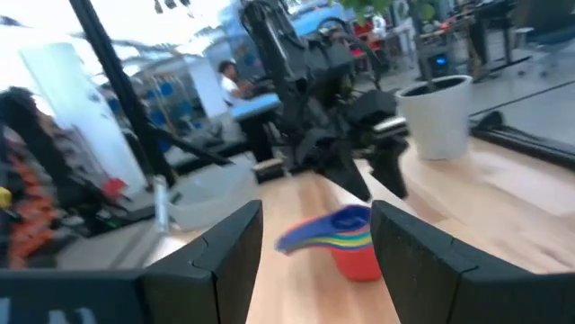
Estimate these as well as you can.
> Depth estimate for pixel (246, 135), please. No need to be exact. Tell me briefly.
Estimated at 111 cm.
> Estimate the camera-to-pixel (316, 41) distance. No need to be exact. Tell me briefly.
I'd say 42 cm.
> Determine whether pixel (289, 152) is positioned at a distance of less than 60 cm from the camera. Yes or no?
No.
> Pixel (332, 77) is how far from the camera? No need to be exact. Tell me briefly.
Its depth is about 40 cm.
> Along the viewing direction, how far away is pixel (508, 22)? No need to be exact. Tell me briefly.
The depth is 395 cm.
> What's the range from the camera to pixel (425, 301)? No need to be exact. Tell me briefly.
Its depth is about 7 cm.
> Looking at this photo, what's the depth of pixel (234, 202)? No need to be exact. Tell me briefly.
Looks like 61 cm.
